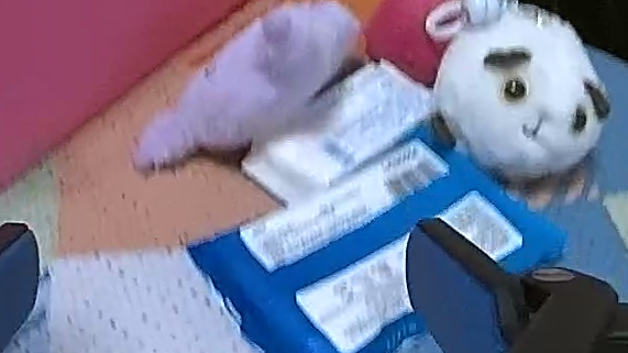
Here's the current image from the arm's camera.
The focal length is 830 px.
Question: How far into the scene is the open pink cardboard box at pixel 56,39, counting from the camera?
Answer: The depth is 12.9 in.

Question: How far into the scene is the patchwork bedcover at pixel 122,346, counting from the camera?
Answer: The depth is 11.0 in.

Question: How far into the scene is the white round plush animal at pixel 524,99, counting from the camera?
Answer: The depth is 12.5 in.

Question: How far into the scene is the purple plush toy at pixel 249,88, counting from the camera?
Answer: The depth is 12.4 in.

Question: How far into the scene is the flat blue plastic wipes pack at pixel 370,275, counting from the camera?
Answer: The depth is 11.5 in.

